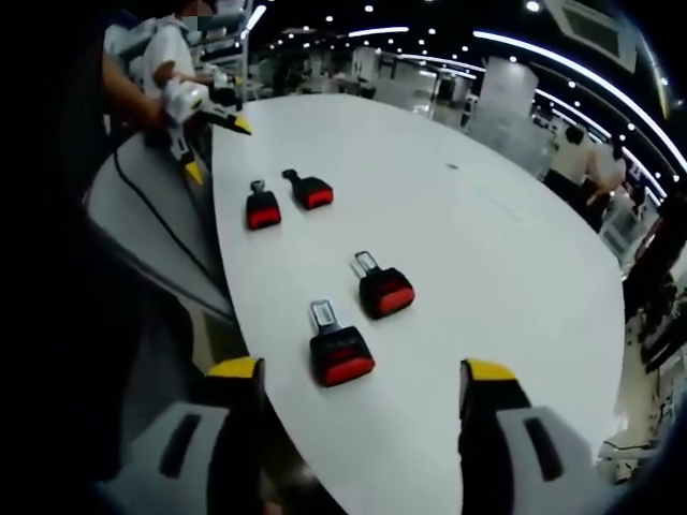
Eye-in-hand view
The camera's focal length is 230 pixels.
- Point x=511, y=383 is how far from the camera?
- 6.5 centimeters, roughly.
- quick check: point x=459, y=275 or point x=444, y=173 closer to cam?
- Going with point x=459, y=275.
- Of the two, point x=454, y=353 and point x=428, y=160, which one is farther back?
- Probably point x=428, y=160.
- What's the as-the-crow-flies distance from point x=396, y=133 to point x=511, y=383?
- 87.3 centimeters or so.
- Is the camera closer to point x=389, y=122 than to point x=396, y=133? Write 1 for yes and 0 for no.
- 0
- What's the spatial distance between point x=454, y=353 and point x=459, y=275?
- approx 12.1 centimeters
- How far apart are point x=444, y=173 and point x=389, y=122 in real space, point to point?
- It comes to 51.4 centimeters.
